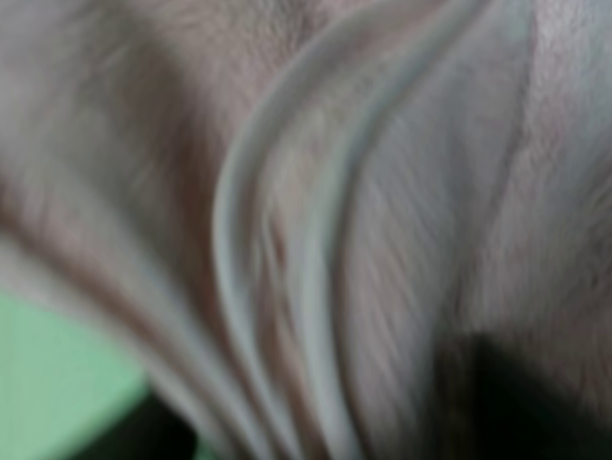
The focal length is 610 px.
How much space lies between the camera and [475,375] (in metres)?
0.111

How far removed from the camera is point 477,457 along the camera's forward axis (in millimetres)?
111

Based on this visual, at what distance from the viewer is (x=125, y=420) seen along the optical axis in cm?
9.4

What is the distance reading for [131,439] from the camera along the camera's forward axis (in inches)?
3.47

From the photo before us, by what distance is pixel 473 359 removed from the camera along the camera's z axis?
0.375 feet

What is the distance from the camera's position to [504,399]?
0.319ft
